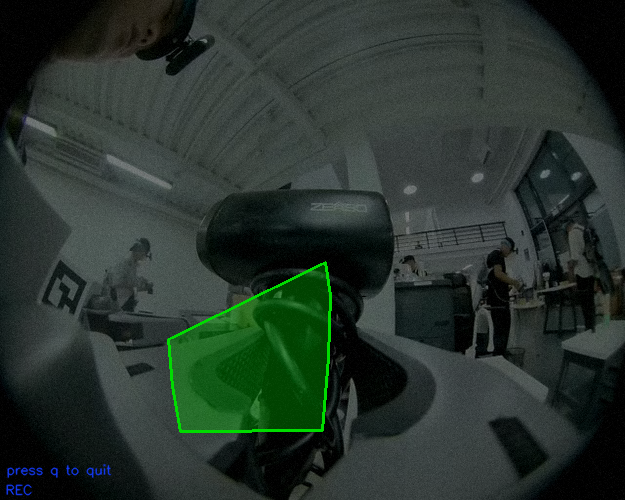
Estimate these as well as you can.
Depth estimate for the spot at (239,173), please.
Estimated at 6 ft.
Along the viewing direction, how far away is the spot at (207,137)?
4 ft from the camera.
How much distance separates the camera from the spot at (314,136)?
Close to 4 ft.
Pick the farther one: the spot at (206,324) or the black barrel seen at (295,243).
The spot at (206,324) is deeper.
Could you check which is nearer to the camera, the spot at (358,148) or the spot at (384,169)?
It looks like the spot at (358,148) is nearer.
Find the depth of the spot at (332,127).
It's about 4 ft away.
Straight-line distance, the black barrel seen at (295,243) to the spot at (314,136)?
Straight line: 5 ft.
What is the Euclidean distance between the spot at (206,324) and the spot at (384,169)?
Just about 18 ft.
